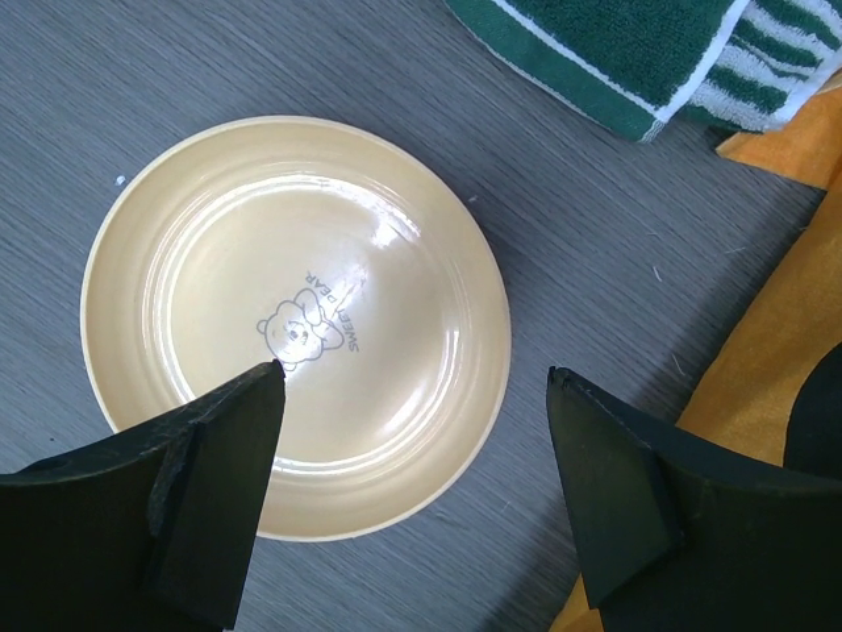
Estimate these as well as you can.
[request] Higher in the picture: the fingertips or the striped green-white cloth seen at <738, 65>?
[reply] the striped green-white cloth seen at <738, 65>
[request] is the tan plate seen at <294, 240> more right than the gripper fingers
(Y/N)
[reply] N
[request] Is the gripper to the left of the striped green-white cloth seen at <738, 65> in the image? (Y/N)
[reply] Y
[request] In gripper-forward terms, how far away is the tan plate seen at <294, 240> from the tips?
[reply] 4.1 in
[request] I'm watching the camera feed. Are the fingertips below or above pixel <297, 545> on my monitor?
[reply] above
